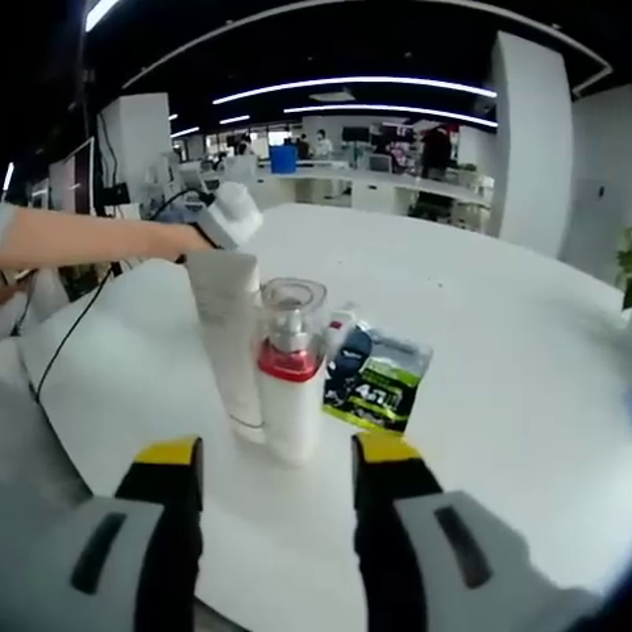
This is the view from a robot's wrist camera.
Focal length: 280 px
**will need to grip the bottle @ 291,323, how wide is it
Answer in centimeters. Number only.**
4.1

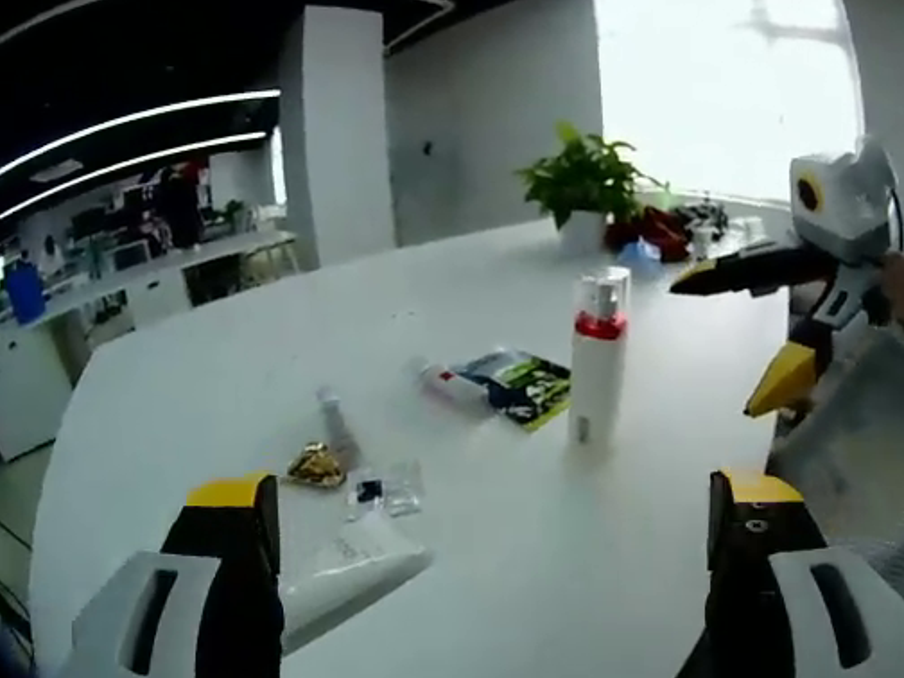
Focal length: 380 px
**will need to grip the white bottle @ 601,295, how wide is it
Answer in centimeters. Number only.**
4.2

